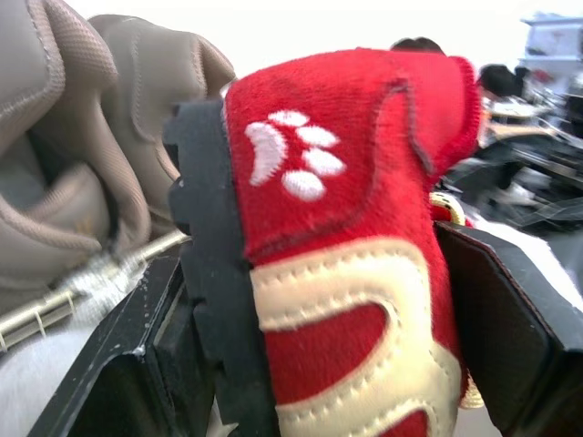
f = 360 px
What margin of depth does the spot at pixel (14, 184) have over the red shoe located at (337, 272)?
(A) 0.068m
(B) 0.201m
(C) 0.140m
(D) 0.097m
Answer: (A) 0.068m
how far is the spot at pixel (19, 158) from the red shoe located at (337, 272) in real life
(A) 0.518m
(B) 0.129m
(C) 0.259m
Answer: (B) 0.129m
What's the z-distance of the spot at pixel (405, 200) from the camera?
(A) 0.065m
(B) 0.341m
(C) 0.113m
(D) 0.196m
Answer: (A) 0.065m
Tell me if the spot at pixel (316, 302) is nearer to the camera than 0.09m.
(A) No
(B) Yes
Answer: (B) Yes
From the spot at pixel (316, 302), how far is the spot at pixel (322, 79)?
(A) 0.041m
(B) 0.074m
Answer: (A) 0.041m
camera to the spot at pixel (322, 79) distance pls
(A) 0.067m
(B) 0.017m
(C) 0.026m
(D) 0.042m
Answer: (A) 0.067m
